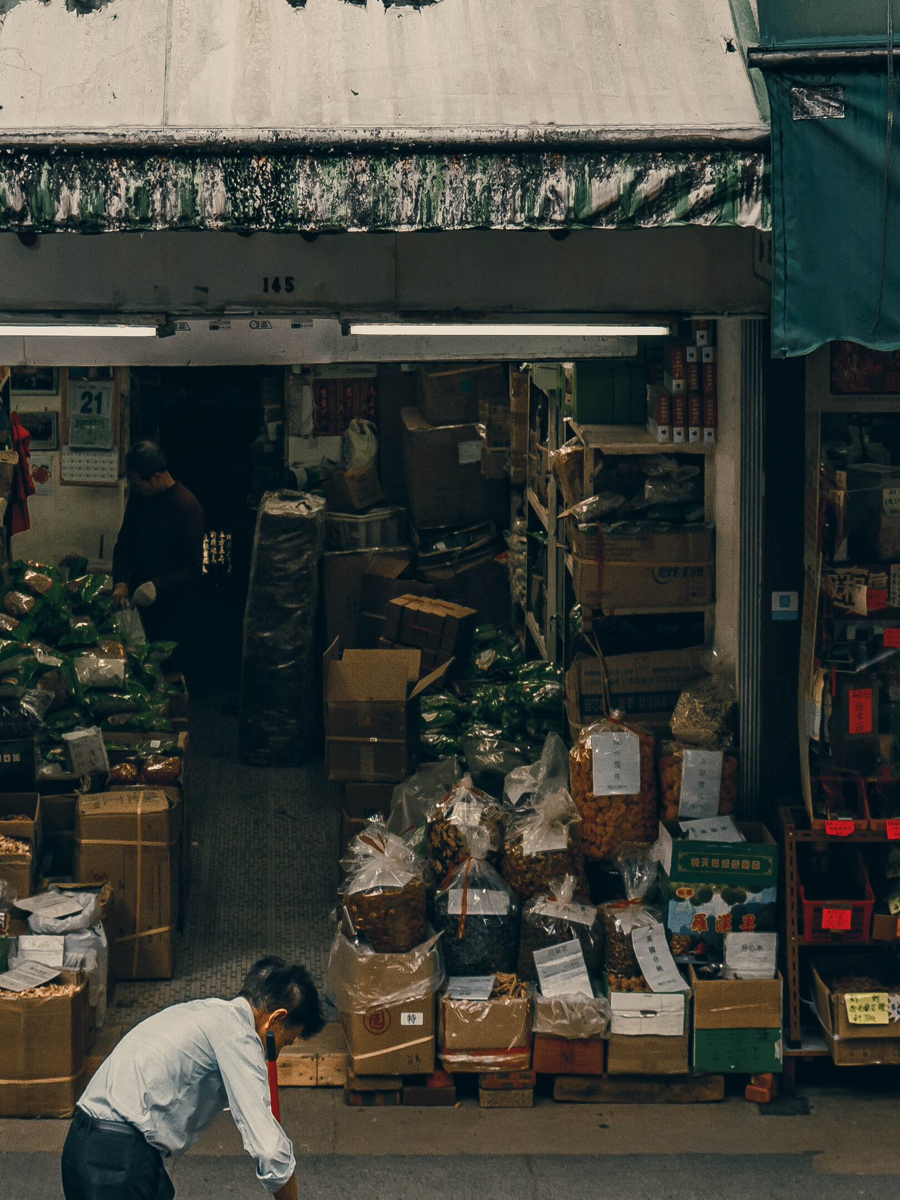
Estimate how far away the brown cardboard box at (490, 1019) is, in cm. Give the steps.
Edge pixels: (439, 1023), (530, 1023)
Physical span ~ 39.9 cm
Span in pixels = 530 - 439 = 91 px
Focal length ~ 2280 px
Distance = focal length * physical span / span in pixels = 2280 * 39.9 / 91 = 999.7 cm
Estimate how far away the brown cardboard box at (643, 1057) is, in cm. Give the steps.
Edge pixels: (607, 1055), (688, 1055)
Physical span ~ 35.3 cm
Span in pixels = 688 - 607 = 81 px
Distance = focal length * physical span / span in pixels = 2280 * 35.3 / 81 = 993.6 cm
